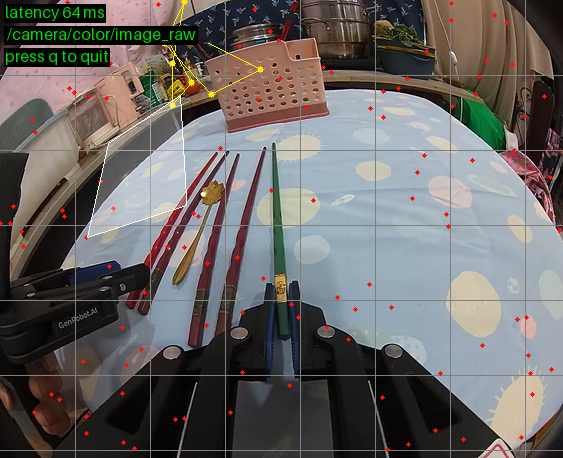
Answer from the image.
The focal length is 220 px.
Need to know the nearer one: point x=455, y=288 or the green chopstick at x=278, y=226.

point x=455, y=288

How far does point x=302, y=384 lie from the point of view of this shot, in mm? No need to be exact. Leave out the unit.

90

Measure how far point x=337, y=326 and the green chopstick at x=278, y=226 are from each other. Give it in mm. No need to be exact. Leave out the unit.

85

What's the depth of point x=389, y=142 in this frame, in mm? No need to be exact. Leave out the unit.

224

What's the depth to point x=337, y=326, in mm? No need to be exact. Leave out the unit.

107

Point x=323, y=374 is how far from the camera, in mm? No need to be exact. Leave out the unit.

63

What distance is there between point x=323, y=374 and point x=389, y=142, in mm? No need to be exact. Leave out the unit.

255

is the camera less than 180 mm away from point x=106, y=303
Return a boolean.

True

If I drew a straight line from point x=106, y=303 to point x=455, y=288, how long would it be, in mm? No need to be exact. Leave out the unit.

204

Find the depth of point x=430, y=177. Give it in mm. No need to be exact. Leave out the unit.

169

